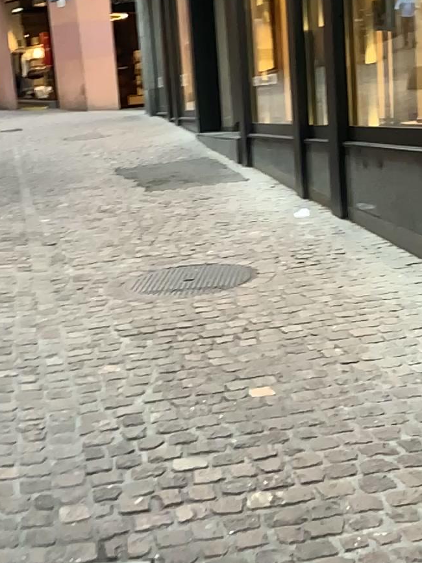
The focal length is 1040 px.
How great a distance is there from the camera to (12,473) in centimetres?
324

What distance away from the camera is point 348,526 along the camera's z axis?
8.92 feet

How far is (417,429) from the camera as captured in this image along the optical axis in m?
3.29

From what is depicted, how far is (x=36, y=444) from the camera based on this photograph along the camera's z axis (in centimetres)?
346

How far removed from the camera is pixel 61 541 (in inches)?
111

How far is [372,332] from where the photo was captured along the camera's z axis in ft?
14.1

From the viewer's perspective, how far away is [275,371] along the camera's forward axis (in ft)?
13.0
